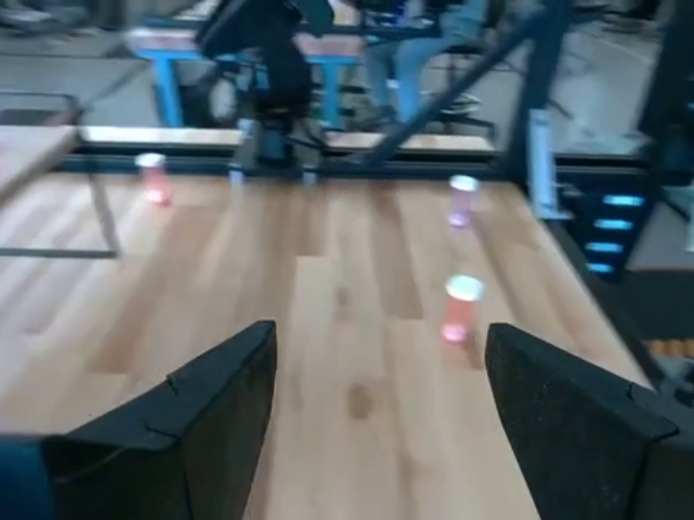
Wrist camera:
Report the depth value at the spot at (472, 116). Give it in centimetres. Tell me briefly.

Estimated at 298 cm.

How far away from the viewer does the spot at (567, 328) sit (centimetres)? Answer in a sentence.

That's 46 cm.

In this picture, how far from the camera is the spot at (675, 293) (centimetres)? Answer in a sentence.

I'd say 185 cm.

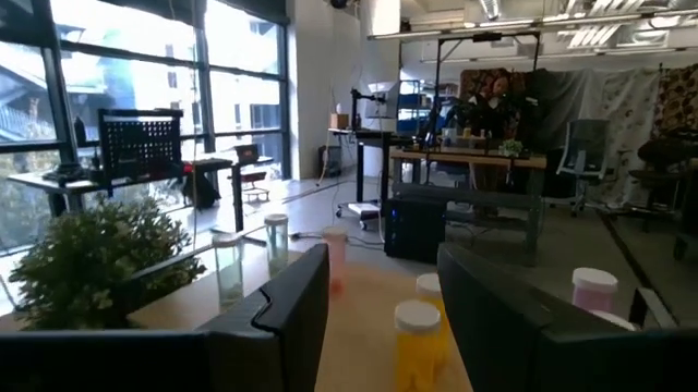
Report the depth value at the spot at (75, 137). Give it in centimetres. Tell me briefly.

Estimated at 302 cm.

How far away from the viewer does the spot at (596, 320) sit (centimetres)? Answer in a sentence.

That's 6 cm.

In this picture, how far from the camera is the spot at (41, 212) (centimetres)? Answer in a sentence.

I'd say 261 cm.

